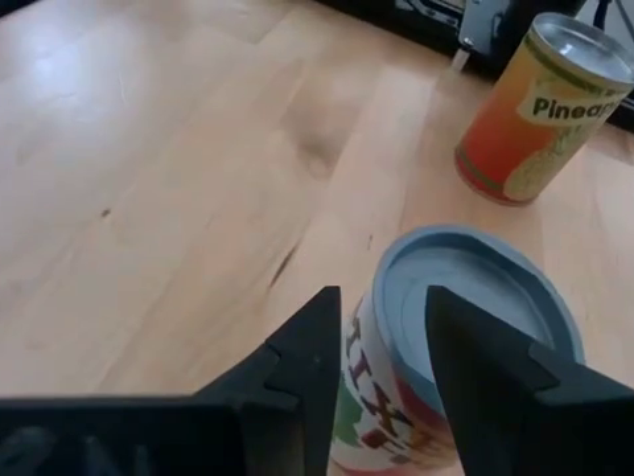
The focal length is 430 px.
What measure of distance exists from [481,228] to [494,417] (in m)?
0.207

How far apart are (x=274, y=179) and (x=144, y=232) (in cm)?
7.6

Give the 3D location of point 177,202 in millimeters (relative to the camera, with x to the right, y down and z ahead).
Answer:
(-71, -18, 227)

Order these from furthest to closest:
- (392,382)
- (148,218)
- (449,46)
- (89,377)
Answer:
1. (449,46)
2. (148,218)
3. (89,377)
4. (392,382)

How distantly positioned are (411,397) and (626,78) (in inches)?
8.39

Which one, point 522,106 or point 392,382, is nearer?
point 392,382

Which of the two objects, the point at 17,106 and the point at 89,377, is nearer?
the point at 89,377

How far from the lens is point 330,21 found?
15.19 inches

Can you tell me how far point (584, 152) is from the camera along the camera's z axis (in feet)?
1.127

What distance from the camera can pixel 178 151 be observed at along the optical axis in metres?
0.250

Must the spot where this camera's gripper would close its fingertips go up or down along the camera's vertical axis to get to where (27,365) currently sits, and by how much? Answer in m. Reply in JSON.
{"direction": "down", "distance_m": 0.029}

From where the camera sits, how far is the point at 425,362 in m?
0.108

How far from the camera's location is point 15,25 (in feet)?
0.952

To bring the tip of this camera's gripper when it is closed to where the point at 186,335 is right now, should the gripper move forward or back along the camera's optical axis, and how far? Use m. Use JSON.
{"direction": "forward", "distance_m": 0.077}

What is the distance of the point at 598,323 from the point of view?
0.765ft

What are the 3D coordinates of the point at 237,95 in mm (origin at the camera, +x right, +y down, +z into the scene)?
(-53, -95, 292)

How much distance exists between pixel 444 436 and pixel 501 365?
0.052 meters

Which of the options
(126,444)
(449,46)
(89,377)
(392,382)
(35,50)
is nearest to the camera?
(126,444)

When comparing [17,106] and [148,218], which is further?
[17,106]

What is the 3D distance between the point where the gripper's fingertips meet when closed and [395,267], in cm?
1.9

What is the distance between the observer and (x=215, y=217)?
22.5cm

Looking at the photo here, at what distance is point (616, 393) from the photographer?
5.5 cm

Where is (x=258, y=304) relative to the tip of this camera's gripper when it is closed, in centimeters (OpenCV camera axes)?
(-4.6, 1.2, 9.2)

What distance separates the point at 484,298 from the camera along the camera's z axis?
4.97 inches

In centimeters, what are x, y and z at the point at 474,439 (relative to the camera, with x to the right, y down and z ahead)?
(3.0, 3.9, 8.0)

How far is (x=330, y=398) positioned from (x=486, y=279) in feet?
0.236

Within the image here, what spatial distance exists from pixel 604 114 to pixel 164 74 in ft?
0.885
